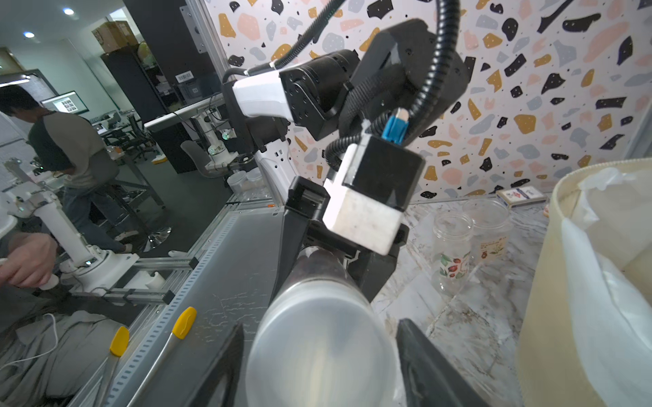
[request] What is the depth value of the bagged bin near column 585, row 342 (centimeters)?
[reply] 15.5 cm
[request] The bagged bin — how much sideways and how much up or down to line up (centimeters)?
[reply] right: 17.9 cm, then down: 6.2 cm
